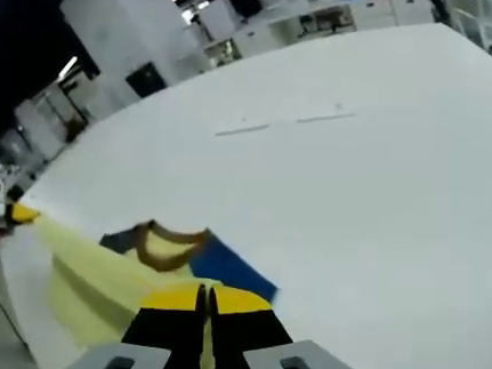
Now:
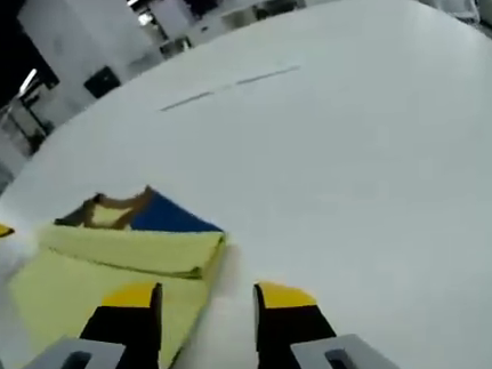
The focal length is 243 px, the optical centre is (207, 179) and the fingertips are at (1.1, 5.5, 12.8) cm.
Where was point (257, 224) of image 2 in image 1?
[308, 286]
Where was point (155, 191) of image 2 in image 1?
[215, 236]
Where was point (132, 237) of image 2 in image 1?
[190, 277]
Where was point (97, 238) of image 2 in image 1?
[154, 272]
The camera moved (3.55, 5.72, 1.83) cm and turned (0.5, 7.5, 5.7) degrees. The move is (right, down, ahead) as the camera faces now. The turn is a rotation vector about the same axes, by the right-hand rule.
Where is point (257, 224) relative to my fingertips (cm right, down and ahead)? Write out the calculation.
Same point in image 1: (308, 286)
Lens distortion: too large to triangulate
Depth by eye ≈ 18.2 cm
Right of the camera ≈ 3.9 cm
Down from the camera ≈ 3.5 cm
Offset = (right, down, depth) − fingertips = (3.9, 3.5, 18.2) − (1.1, 5.5, 12.8) = (2.8, -2.0, 5.4) cm
Is that point where the fingertips would close? no
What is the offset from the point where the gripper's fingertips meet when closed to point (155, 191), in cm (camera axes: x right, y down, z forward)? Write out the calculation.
Same point in image 1: (215, 236)
Lens distortion: small
With the camera's turn undone = (215, 236) rotated by (-0.5, -7.5, -5.7) degrees = (189, 239)
Shift in y = 239 − 191 = 48 px
Pixels from centre = 239 − 179 = 60 px
Depth = (focal length × move down − pixels from centre × move ahead) / shift = (243 × 5.72 − 60 × 1.83) / 48 = (1389.96 − 109.8) / 48 = 1280.16 / 48 = 26.7 cm
Right of the camera = (x − centre x) × depth / focal length = (155 − 207) × 26.7 / 243 = -5.7 cm
Down from the camera = (y − centre y) × depth / focal length = (191 − 179) × 26.7 / 243 = 1.3 cm
Offset = (right, down, depth) − fingertips = (-5.7, 1.3, 26.7) − (1.1, 5.5, 12.8) = (-6.8, -4.2, 13.9) cm
Is that point where the fingertips would close? no
